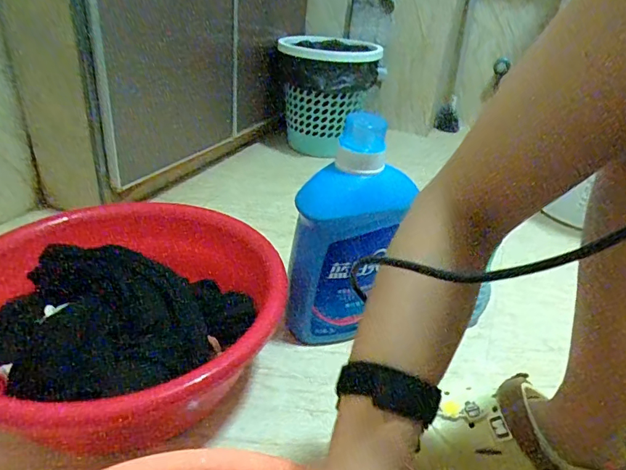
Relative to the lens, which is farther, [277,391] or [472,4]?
[472,4]

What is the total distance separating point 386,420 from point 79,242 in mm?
438

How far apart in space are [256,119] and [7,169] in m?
0.523

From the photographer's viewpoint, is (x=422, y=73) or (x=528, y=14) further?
(x=528, y=14)

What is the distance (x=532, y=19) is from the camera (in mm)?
1516

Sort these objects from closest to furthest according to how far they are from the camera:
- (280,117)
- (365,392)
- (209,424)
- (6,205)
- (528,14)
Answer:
(365,392), (209,424), (6,205), (280,117), (528,14)

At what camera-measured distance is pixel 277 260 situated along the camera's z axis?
59.1 cm

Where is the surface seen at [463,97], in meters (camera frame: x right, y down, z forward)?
(0.485, -0.445, 1.451)

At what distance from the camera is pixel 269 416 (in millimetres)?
515

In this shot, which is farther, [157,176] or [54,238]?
[157,176]

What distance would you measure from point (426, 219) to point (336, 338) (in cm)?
31.8

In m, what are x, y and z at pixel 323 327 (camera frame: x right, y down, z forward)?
(0.014, 0.123, 0.597)

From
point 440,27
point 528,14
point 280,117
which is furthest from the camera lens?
point 528,14

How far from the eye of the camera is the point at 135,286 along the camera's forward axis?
54.9 cm

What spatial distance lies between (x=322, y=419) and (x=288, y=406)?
1.70 inches

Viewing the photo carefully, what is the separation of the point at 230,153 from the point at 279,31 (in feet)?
1.074

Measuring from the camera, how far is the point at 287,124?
3.660 feet

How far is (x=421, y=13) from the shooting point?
124.8 cm

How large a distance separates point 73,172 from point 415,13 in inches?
37.91

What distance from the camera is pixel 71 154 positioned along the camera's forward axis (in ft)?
2.566

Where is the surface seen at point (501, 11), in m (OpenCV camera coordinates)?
(0.602, -0.712, 1.432)

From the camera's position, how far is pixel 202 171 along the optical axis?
3.295ft

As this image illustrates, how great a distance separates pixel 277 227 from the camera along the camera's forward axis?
2.826 ft
